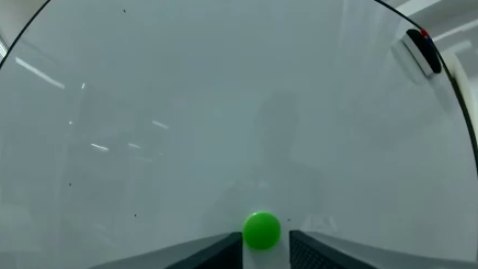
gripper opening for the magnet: 3.1 cm
